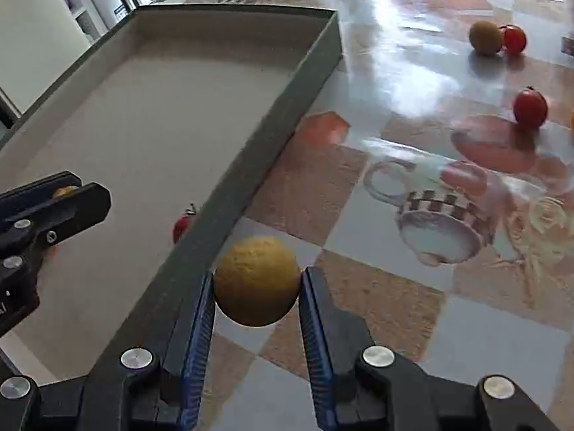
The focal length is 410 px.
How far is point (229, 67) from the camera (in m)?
0.310
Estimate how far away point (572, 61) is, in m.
0.224
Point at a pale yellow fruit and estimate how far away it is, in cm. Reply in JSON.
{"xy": [257, 279], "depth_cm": 10.5}
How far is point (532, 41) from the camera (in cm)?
24.6
